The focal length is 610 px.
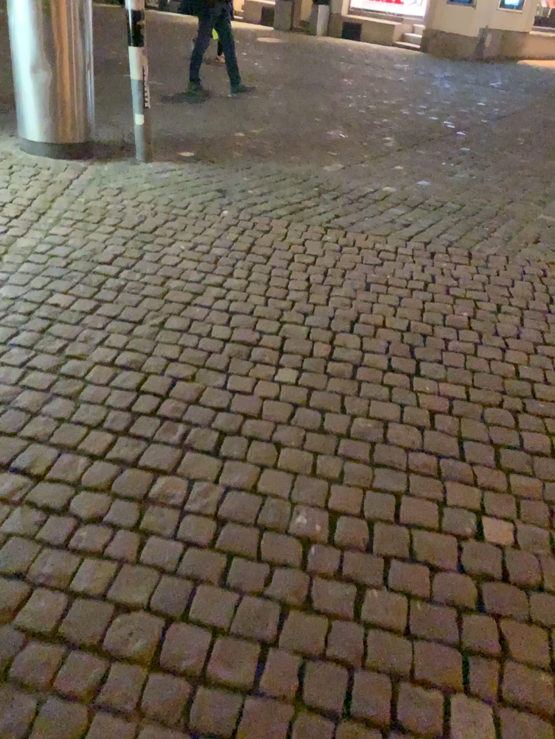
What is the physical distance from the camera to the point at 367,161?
4.89 m

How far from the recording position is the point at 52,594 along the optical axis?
1379 millimetres

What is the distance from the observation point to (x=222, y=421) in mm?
1979

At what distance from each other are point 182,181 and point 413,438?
108 inches

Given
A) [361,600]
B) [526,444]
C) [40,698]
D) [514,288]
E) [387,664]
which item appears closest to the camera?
[40,698]

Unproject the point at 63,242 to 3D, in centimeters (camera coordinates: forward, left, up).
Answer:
(305, 106, 59)

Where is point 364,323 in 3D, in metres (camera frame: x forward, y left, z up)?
(2.62, -0.38, 0.16)

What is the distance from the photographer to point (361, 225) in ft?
12.1

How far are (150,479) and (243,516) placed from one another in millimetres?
294

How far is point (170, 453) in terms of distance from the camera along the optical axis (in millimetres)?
1829

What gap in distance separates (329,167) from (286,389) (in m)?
2.99

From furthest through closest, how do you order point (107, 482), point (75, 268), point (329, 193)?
point (329, 193)
point (75, 268)
point (107, 482)

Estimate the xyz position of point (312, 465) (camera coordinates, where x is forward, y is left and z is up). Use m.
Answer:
(1.84, -0.11, -0.31)

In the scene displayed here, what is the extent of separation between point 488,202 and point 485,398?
2.52 m

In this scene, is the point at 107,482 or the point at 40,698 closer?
the point at 40,698

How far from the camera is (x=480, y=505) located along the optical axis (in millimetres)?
1742

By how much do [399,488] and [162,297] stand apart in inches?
54.3

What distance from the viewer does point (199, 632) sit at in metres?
1.33

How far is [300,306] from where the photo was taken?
107 inches

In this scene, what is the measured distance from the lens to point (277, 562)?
59.5 inches

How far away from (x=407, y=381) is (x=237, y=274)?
107cm

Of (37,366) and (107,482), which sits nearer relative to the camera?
(107,482)

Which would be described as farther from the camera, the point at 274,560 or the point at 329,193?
the point at 329,193
